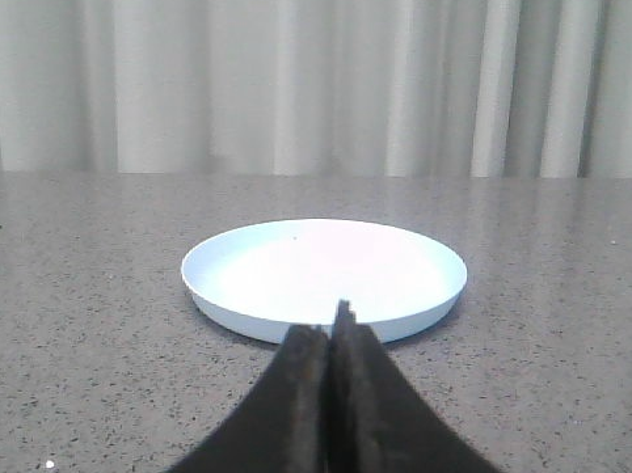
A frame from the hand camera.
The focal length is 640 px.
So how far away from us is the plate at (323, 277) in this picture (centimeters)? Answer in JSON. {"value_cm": 45.3}
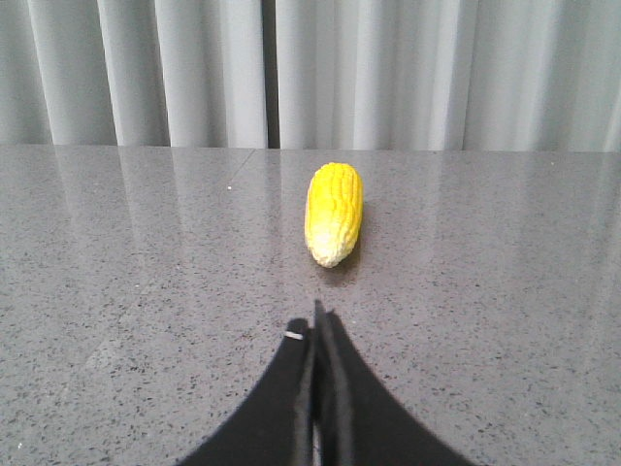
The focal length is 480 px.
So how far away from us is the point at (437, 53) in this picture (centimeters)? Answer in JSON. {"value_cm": 67.7}
